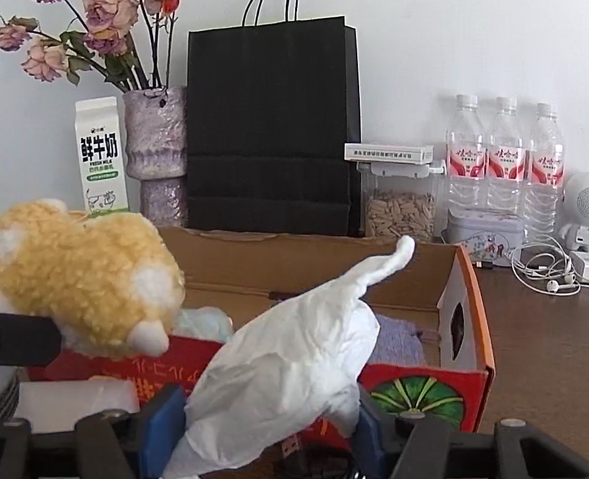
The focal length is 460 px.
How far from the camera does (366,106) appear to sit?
712mm

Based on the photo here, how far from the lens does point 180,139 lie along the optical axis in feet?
2.325

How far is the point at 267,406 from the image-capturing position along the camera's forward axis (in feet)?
0.352

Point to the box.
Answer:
(468, 326)

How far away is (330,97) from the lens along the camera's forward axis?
611mm

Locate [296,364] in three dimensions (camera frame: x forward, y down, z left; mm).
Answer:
(110, 30, -1)

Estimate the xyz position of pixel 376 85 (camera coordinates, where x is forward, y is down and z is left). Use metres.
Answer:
(0.698, -0.244, -0.132)

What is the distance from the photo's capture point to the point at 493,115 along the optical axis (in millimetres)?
639

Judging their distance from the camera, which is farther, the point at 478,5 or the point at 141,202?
the point at 141,202

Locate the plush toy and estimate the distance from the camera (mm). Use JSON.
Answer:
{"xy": [76, 283], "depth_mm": 152}

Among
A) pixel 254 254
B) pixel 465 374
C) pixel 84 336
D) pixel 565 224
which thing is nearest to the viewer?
pixel 84 336

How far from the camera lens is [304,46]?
608 millimetres

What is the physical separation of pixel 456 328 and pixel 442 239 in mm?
320

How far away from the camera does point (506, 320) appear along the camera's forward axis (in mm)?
430

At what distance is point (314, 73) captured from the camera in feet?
2.008

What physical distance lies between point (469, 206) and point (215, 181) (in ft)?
1.255

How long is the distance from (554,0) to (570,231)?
366mm

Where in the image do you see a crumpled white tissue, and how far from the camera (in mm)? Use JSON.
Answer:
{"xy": [294, 364], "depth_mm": 110}

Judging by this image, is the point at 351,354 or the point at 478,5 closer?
the point at 351,354

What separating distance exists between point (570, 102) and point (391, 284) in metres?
0.459
